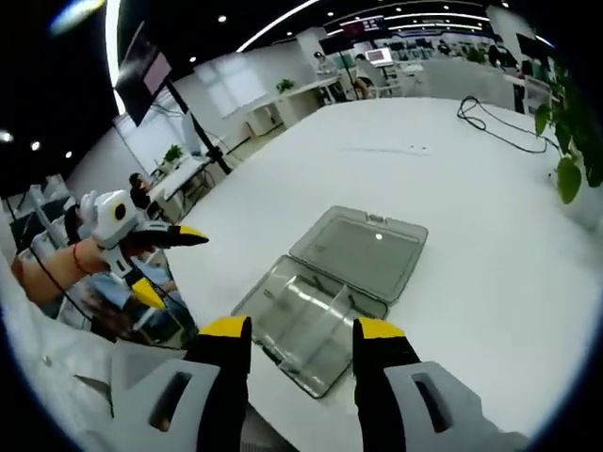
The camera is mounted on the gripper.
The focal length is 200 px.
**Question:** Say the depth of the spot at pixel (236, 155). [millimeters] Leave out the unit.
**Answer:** 4053

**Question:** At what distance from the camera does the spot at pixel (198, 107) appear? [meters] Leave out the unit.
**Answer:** 3.739

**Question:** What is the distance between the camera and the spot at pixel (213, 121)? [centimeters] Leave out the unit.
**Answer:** 408.0

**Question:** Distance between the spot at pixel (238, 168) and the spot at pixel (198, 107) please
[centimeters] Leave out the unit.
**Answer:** 461.7

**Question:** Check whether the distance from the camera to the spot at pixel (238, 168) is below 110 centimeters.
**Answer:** yes

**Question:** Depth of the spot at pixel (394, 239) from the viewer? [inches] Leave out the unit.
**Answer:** 9.6

